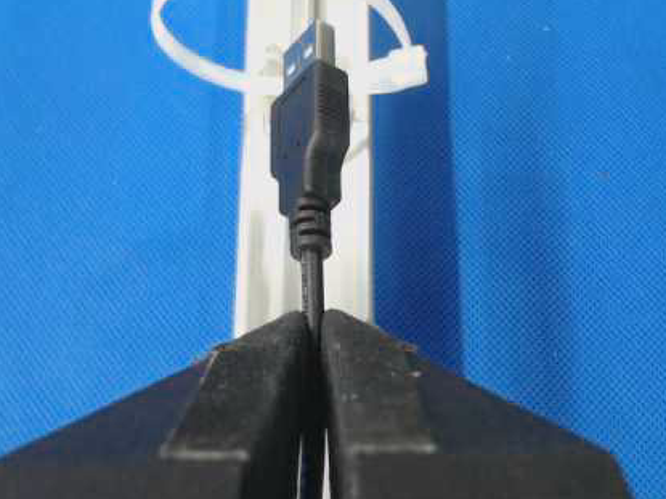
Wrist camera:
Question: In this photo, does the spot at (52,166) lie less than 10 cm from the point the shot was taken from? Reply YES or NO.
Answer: NO

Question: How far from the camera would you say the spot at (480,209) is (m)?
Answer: 0.257 m

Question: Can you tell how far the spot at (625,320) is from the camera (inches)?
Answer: 9.6 in

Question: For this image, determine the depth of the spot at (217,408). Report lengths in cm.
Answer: 10.3 cm

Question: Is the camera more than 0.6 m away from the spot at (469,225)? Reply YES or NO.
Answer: NO

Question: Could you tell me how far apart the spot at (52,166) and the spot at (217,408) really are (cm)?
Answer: 17.1 cm

